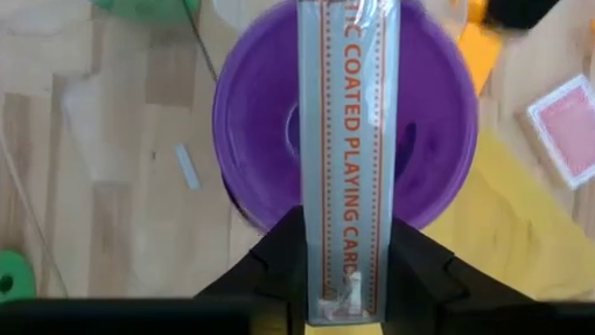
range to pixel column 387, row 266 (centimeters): 8
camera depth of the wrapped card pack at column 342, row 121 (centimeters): 7
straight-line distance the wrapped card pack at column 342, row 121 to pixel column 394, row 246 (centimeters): 3
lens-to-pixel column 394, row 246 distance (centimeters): 8
